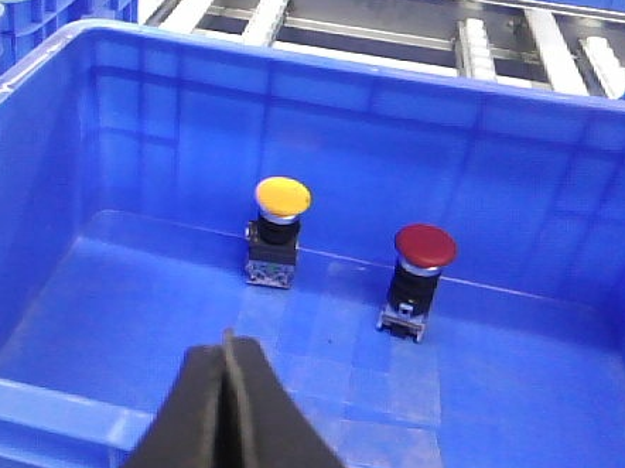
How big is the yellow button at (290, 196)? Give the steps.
True span: about 3.6 cm
Edges: (256, 196), (310, 196)
Span in pixels = 310 - 256 = 54 px
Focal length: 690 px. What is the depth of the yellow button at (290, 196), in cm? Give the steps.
Depth = focal length * true span / span in pixels = 690 * 3.6 / 54 = 46.0 cm
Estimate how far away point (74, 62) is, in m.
0.453
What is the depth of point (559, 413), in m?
0.417
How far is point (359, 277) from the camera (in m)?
0.501
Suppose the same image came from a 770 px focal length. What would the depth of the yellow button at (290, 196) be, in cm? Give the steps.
Depth = focal length * true span / span in pixels = 770 * 3.6 / 54 = 51.3 cm
